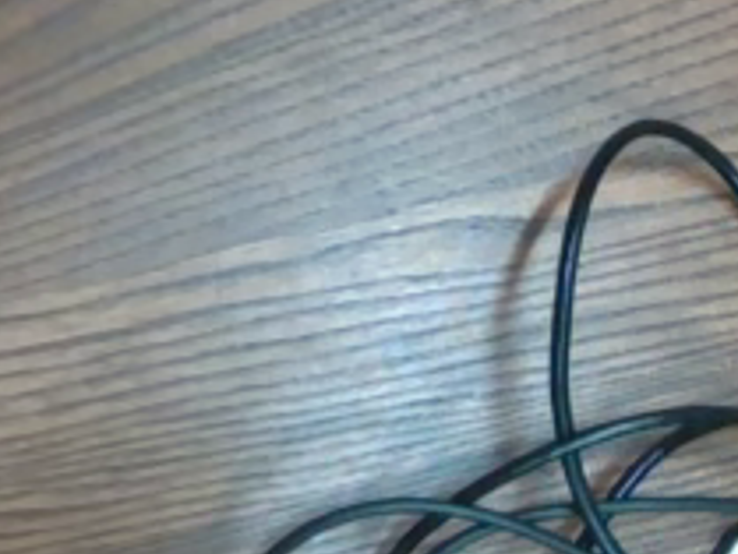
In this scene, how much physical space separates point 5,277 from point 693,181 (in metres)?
0.20

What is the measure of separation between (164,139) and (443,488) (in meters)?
0.13

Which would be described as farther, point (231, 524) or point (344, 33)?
point (344, 33)

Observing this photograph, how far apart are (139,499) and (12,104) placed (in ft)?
0.39

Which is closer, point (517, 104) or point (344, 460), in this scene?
point (344, 460)

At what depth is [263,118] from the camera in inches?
13.24

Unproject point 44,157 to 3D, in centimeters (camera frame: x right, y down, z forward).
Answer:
(-9.3, -3.4, 32.7)

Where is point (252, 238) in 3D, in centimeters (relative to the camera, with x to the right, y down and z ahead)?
(-3.4, -1.1, 32.9)

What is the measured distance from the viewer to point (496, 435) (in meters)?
0.33

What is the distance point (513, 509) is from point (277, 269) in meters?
0.10

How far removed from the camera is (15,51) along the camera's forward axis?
332 millimetres

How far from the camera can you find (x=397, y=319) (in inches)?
12.98

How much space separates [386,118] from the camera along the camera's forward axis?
340mm

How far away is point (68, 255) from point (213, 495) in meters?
0.08

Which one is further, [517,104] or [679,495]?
[517,104]

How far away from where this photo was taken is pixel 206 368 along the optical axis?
32.1 centimetres

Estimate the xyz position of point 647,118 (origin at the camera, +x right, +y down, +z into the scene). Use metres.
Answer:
(0.083, -0.047, 0.346)

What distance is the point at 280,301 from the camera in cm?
32.7

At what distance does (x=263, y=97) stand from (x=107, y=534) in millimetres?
132

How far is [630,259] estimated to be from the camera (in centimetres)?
34.1

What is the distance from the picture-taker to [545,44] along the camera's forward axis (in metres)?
0.35
